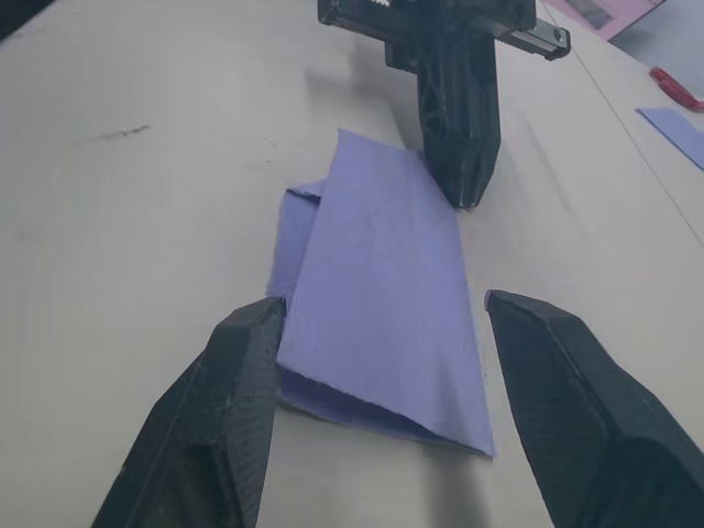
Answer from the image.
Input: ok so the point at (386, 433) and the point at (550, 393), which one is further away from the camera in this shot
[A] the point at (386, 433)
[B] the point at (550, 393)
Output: [A] the point at (386, 433)
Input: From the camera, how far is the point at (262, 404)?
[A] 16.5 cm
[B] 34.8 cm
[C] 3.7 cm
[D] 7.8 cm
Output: [D] 7.8 cm
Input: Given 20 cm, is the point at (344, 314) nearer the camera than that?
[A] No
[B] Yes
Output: [B] Yes
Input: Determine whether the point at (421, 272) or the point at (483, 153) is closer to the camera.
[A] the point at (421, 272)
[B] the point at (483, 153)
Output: [A] the point at (421, 272)
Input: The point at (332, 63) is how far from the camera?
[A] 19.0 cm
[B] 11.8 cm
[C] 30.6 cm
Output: [A] 19.0 cm
